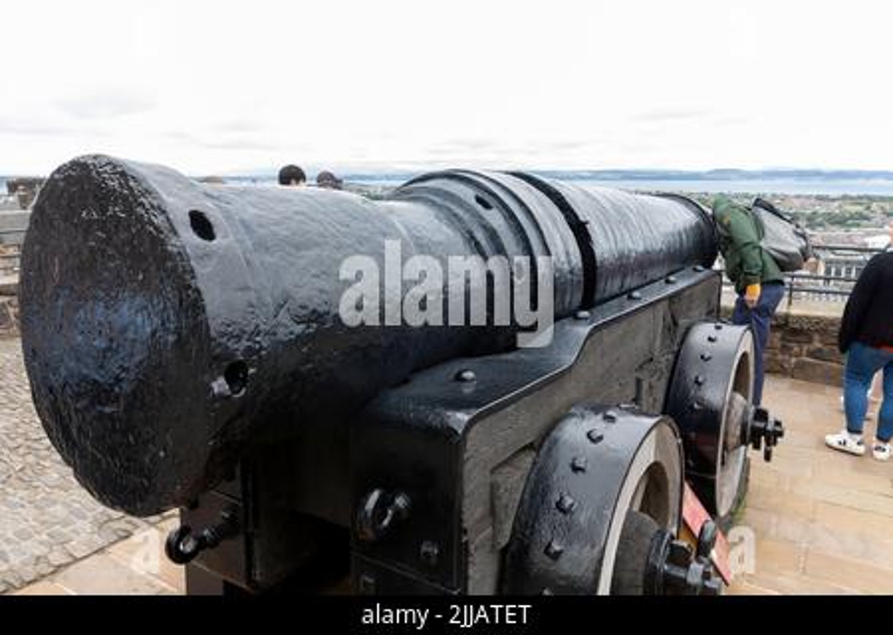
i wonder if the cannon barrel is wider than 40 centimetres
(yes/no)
Yes
